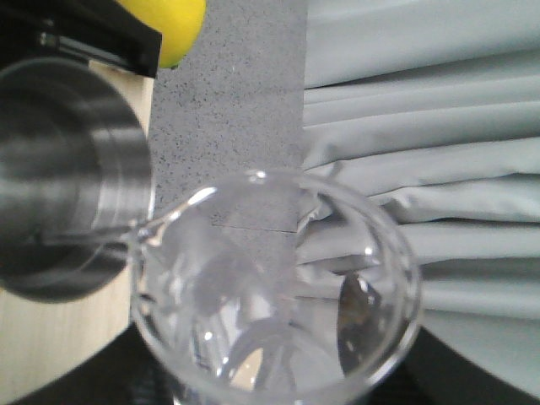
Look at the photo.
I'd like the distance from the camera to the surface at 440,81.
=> Approximately 0.528 m
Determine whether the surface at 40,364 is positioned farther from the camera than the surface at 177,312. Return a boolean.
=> True
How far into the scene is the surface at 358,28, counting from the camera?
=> Approximately 0.562 m
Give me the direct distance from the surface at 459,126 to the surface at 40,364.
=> Approximately 0.464 m
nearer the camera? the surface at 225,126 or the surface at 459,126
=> The surface at 225,126
